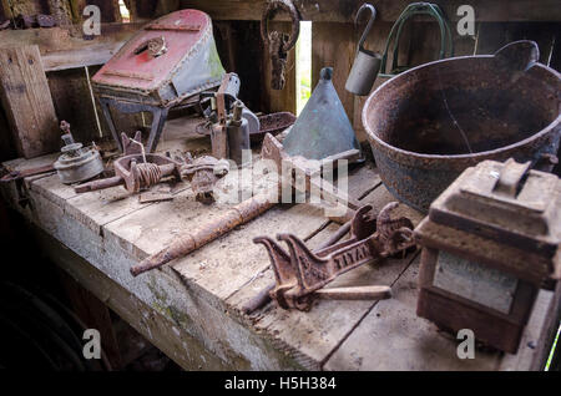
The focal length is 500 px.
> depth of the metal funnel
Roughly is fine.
The metal funnel appears at a camera distance of 113 centimeters.
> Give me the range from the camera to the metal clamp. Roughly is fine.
From the lens, the metal clamp is about 78 centimeters away.
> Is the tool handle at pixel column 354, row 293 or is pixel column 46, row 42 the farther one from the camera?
Ranking the tool handle at pixel column 354, row 293 and pixel column 46, row 42 by depth, the farther comes out as pixel column 46, row 42.
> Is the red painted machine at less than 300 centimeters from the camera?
Yes.
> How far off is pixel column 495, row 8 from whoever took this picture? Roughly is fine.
Along the camera's viewing axis, pixel column 495, row 8 is 103 centimeters out.
